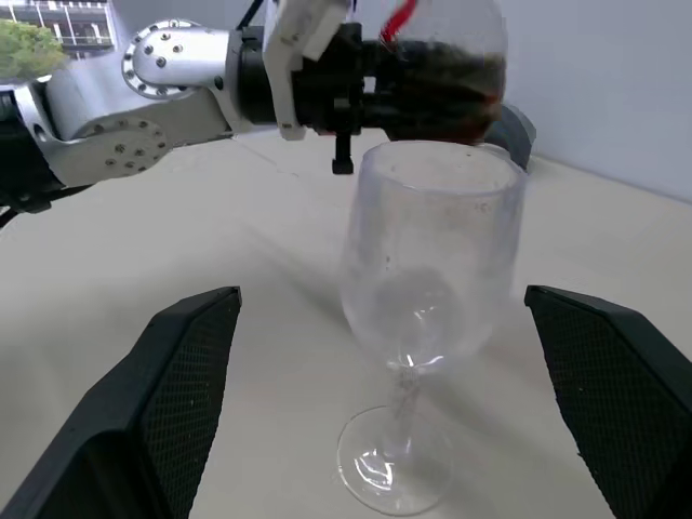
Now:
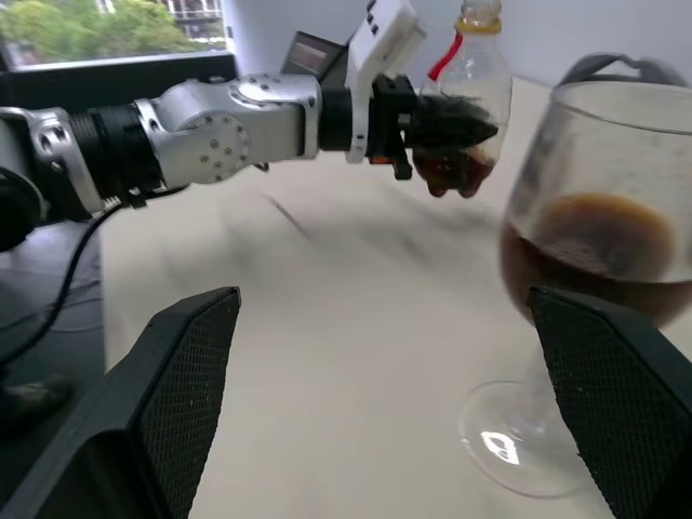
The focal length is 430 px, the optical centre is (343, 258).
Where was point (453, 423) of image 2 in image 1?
[329, 454]
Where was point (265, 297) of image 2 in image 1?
hidden
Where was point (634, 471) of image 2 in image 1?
on the gripper
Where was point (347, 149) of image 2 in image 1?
moved
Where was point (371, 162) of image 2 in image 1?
moved
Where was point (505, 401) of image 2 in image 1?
[377, 426]
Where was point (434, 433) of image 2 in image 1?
[310, 466]
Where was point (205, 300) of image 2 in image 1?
on the gripper
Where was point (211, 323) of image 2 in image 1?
on the gripper
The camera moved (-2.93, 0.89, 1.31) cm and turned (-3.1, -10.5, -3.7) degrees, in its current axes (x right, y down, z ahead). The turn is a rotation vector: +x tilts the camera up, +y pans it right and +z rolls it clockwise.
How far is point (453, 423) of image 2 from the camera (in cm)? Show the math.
Same point in image 1: (329, 454)
Lens distortion: small
Without the rotation = (329, 454) rotated by (3.1, 10.5, 3.7) degrees = (396, 429)
Shift in x = 396 - 453 = -57 px
Pixels from centre = 396 - 343 = 53 px
Depth = (focal length · move right - pixels from centre · move ahead) / shift = (430 · (-2.93) - 53 · 1.31) / (-57) = (-1259.9 - 69.43) / (-57) = -1329.33 / (-57) = 23.3 cm
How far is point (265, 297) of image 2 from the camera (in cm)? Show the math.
Same point in image 1: hidden, so can't triangulate
Depth ≈ 31.1 cm
